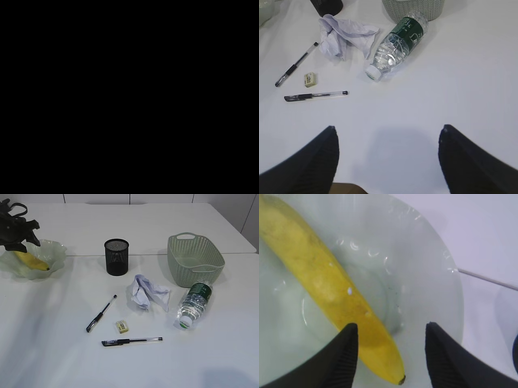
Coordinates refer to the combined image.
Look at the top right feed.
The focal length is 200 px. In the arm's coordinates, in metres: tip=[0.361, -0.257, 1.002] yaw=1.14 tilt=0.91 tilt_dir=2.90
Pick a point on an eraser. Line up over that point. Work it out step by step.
Eraser: pixel (309, 79)
Where the gripper would land: (418, 166)
Gap right in the image ≈ -0.236 m
Gap up in the image ≈ 0.199 m
Image right, in the arm's axes = (cos(yaw), sin(yaw)) = (cos(1.14), sin(1.14)) = (0.418, 0.909)
Image up, in the arm's axes = (-sin(yaw), cos(yaw)) = (-0.909, 0.418)
Move = gap right × image right + gap up × image up = -0.236 × (0.418, 0.909) + 0.199 × (-0.909, 0.418) = (-0.280, -0.131) m
Goal = tip + move = (0.361, -0.257) + (-0.280, -0.131) = (0.081, -0.388) m
Distance to move = √((-0.280)² + (-0.131)²) = 0.309 m
Lined up before the move (within 0.02 m)? 0.309 ≥ 0.02, so no
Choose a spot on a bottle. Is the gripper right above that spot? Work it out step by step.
Bottle: pixel (396, 46)
Where the gripper would land: (418, 166)
Gap right in the image ≈ -0.024 m
Gap up in the image ≈ 0.225 m
Image right, in the arm's axes = (cos(yaw), sin(yaw)) = (cos(1.14), sin(1.14)) = (0.418, 0.909)
Image up, in the arm's axes = (-sin(yaw), cos(yaw)) = (-0.909, 0.418)
Move = gap right × image right + gap up × image up = -0.024 × (0.418, 0.909) + 0.225 × (-0.909, 0.418) = (-0.215, 0.072) m
Goal = tip + move = (0.361, -0.257) + (-0.215, 0.072) = (0.146, -0.185) m
Distance to move = √((-0.215)² + 0.072²) = 0.227 m
Lined up (within 0.02 m)? 0.227 ≥ 0.02, so no
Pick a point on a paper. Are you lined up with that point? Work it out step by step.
Paper: pixel (346, 36)
Where the gripper would land: (418, 166)
Gap right in the image ≈ -0.143 m
Gap up in the image ≈ 0.287 m
Image right, in the arm's axes = (cos(yaw), sin(yaw)) = (cos(1.14), sin(1.14)) = (0.418, 0.909)
Image up, in the arm's axes = (-sin(yaw), cos(yaw)) = (-0.909, 0.418)
Move = gap right × image right + gap up × image up = -0.143 × (0.418, 0.909) + 0.287 × (-0.909, 0.418) = (-0.321, -0.010) m
Goal = tip + move = (0.361, -0.257) + (-0.321, -0.010) = (0.040, -0.267) m
Distance to move = √((-0.321)² + (-0.010)²) = 0.321 m
Lined up (within 0.02 m)? 0.321 ≥ 0.02, so no
